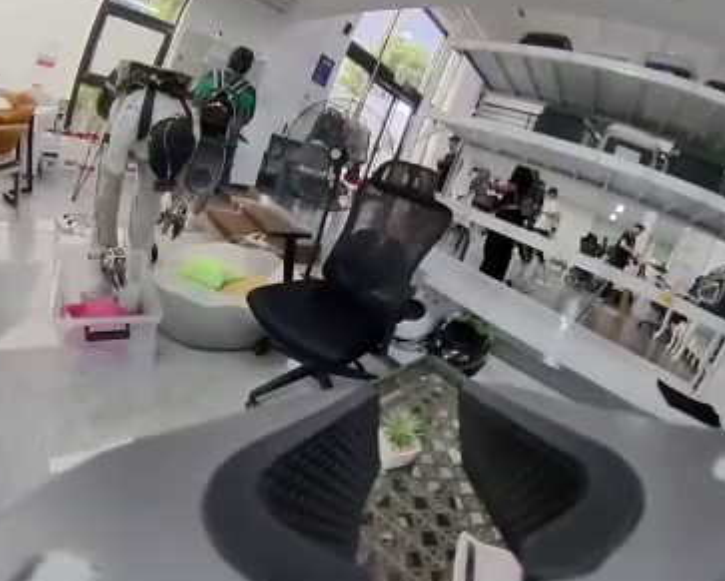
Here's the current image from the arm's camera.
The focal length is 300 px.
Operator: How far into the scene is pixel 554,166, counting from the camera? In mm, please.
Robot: ~1404 mm.
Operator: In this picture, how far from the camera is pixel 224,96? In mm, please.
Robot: ~2040 mm.
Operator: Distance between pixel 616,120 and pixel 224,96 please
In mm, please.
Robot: ~2803 mm.
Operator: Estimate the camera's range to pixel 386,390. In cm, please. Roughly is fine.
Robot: ~64 cm.
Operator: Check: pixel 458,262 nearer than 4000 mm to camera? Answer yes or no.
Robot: Yes.
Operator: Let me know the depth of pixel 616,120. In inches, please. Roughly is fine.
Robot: ~46 in.
